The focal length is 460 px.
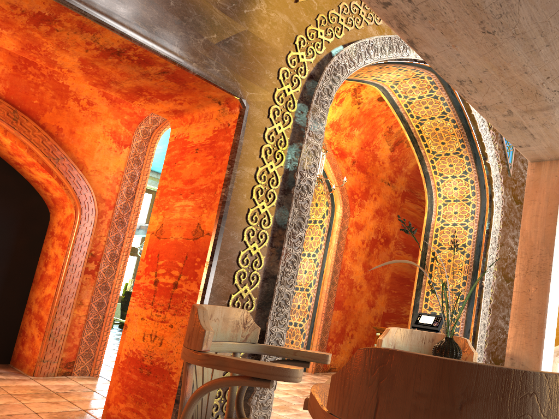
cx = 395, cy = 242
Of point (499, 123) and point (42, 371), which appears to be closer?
point (499, 123)

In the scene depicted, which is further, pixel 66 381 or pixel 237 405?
pixel 66 381

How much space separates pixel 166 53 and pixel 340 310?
21.8 ft

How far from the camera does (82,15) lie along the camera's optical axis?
9.06ft

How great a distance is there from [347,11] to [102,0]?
2274 millimetres

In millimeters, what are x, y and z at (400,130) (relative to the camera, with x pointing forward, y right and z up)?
(9725, 143, 2358)

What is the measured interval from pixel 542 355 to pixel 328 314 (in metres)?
6.31

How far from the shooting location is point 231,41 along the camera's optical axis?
3.52 meters

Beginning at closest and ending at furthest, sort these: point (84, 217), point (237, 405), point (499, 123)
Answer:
point (237, 405), point (499, 123), point (84, 217)

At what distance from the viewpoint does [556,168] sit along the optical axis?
3235 millimetres

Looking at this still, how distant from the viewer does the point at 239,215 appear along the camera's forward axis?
3627 millimetres

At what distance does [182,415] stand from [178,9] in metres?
2.78

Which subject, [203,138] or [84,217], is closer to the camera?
[203,138]

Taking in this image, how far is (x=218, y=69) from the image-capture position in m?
3.44

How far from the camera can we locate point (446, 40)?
206 centimetres

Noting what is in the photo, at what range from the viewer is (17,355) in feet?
18.5

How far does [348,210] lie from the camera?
9.26m

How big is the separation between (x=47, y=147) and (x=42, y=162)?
0.59ft

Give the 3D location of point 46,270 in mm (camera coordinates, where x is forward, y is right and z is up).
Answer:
(5671, -4201, -342)

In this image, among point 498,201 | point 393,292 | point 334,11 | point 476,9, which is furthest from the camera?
point 393,292

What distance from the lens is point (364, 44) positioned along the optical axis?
4576 mm

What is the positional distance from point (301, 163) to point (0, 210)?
14.0 ft

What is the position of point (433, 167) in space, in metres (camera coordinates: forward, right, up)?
(7.43, 0.65, 1.21)
